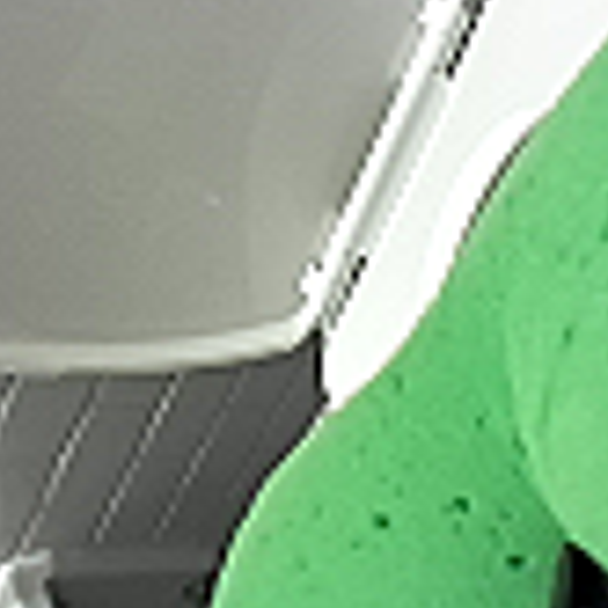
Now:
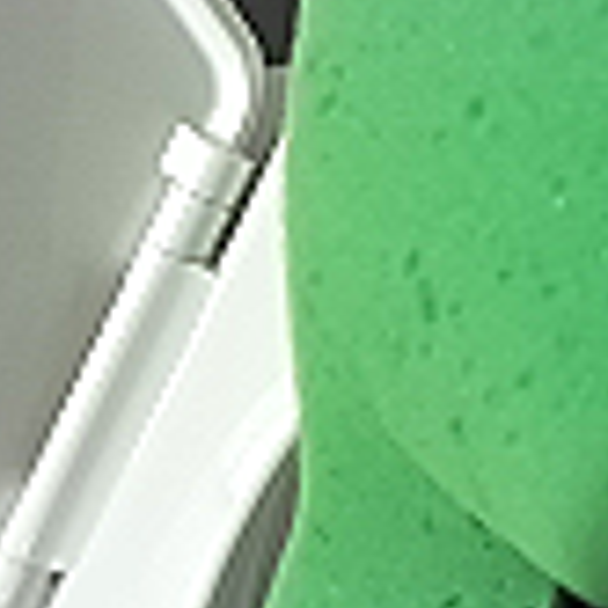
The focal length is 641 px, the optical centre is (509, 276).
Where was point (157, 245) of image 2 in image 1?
[419, 66]
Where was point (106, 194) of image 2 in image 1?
[391, 36]
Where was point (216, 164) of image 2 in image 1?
[452, 15]
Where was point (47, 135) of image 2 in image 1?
out of view
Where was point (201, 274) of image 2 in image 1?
[444, 83]
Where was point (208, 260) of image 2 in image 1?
[447, 68]
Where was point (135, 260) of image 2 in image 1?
[405, 74]
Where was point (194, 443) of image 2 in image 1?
[442, 178]
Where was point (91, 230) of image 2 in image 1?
[383, 58]
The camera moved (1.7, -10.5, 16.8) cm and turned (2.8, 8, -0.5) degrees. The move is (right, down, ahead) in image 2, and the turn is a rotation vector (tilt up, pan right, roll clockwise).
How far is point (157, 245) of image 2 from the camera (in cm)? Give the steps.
Same point in image 1: (419, 66)
Lens distortion: small
Without the rotation = (419, 66) rotated by (-2.8, -8, 0.5) degrees = (329, 93)
Shift in x = 329 − 157 = 172 px
Pixels from centre = 329 − 509 = -180 px
Depth = (focal length × move right − pixels from centre × move ahead) / shift = (641 × 1.7 − (-180) × 16.8) / 172 = (1089.7 − (-3024)) / 172 = 4113.7 / 172 = 23.9 cm
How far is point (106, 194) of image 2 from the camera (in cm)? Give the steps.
Same point in image 1: (391, 36)
Lens distortion: small
Without the rotation = (391, 36) rotated by (-2.8, -8, 0.5) degrees = (300, 62)
Shift in x = 300 − 106 = 194 px
Pixels from centre = 300 − 509 = -209 px
Depth = (focal length × move right − pixels from centre × move ahead) / shift = (641 × 1.7 − (-209) × 16.8) / 194 = (1089.7 − (-3511.2)) / 194 = 4600.9 / 194 = 23.7 cm
